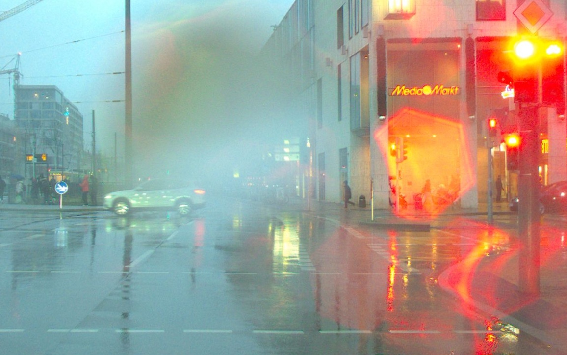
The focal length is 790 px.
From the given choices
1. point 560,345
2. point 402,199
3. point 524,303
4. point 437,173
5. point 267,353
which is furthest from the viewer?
point 267,353

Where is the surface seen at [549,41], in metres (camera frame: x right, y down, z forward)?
(15.27, -7.44, 46.84)

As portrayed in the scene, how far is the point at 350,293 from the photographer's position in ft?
169

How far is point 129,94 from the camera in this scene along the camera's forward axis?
4503cm

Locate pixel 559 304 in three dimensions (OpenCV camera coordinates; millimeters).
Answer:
(3429, 1504, 10125)

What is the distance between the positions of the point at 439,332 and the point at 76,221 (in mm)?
32659

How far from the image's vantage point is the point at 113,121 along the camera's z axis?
39.0 metres

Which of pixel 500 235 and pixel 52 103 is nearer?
pixel 500 235

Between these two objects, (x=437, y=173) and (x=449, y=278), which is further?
(x=437, y=173)

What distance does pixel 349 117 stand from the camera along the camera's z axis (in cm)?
5182

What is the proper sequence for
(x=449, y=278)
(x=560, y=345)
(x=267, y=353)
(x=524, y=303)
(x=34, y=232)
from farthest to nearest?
(x=267, y=353)
(x=34, y=232)
(x=449, y=278)
(x=524, y=303)
(x=560, y=345)

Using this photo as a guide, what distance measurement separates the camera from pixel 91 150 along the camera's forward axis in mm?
38718

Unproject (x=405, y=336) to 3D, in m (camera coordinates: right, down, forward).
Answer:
(1.20, 1.50, 7.94)

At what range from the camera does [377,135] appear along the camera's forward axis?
150 feet

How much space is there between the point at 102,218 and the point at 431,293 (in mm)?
30095

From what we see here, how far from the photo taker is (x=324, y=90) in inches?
2349

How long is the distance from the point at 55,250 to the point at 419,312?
31489 millimetres

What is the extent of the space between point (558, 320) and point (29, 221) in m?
33.0

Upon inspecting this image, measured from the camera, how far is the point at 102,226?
128 ft

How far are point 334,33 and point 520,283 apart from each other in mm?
45943

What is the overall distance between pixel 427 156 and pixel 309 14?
12815 mm

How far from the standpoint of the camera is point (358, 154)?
51574 mm

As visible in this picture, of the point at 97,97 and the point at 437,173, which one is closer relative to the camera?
the point at 97,97
